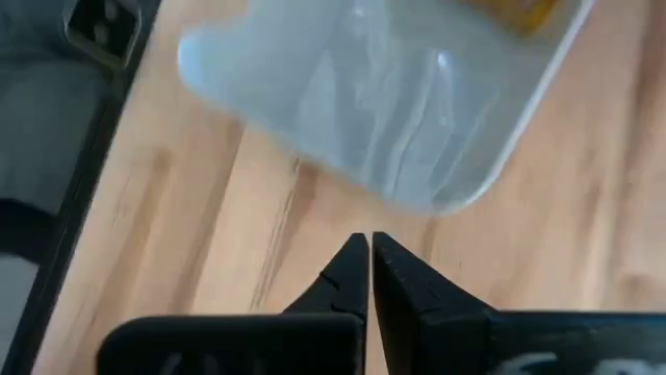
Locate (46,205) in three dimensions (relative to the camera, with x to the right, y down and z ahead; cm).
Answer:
(-19.9, 1.2, 22.7)

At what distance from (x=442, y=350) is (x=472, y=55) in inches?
7.68

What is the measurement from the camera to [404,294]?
67 mm

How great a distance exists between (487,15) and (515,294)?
16.3cm

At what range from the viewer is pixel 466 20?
8.05 inches

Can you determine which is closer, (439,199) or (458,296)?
(458,296)

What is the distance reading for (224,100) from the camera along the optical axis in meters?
0.22

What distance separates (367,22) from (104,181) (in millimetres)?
204

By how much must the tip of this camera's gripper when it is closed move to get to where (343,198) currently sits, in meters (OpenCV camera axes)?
(-0.008, -0.012, 0.093)

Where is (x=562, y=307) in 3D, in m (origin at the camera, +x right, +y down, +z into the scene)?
(0.117, 0.063, 0.176)

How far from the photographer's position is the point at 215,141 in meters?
0.22

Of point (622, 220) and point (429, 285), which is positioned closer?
point (429, 285)

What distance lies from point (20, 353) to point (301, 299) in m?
0.26

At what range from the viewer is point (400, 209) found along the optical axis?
195 millimetres

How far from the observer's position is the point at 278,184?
0.21m

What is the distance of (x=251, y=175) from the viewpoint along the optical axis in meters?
0.21

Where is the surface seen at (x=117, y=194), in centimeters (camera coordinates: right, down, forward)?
(-14.8, 0.4, 22.4)

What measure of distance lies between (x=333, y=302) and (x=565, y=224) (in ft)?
0.56

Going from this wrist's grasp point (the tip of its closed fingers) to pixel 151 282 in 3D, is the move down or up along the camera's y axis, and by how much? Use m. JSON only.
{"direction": "down", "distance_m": 0.041}

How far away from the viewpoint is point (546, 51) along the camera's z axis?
0.20 m

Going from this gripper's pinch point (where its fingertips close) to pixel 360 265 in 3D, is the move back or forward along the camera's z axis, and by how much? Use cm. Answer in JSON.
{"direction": "back", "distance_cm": 3.0}

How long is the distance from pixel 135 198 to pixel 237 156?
75mm

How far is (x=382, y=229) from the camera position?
0.642 feet

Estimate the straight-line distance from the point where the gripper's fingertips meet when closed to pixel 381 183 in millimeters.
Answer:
93
